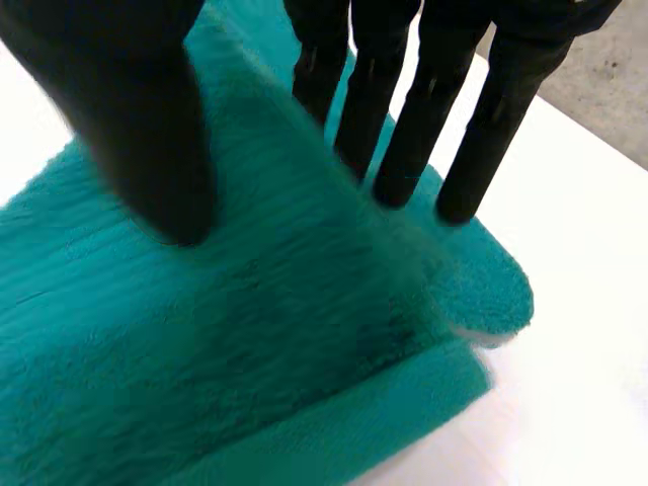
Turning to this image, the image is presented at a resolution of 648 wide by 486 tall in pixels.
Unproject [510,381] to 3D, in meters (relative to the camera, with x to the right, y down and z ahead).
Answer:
(0.091, 0.068, 0.190)

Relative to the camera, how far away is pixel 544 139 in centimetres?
44.5

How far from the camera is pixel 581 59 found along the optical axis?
53.0 centimetres

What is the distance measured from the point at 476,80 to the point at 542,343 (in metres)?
0.391

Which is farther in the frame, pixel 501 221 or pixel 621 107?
pixel 621 107

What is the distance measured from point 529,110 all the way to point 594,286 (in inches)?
12.26

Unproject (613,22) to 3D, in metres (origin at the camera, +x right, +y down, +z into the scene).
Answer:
(0.367, -0.273, 0.497)

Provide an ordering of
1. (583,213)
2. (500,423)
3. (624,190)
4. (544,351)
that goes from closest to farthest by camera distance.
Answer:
(500,423) → (544,351) → (583,213) → (624,190)

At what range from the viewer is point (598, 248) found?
313mm

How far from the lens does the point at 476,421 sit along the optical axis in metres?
0.170

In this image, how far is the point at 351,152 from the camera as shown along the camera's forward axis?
0.143m

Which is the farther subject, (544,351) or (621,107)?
(621,107)

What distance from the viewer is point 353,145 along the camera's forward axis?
0.465 ft

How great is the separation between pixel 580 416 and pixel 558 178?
26.1 centimetres

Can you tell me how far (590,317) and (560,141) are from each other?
0.970ft

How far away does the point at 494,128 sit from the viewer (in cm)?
11.6

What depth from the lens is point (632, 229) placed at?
36.4 cm

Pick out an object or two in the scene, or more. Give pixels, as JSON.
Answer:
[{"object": "towel", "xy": [254, 353]}]
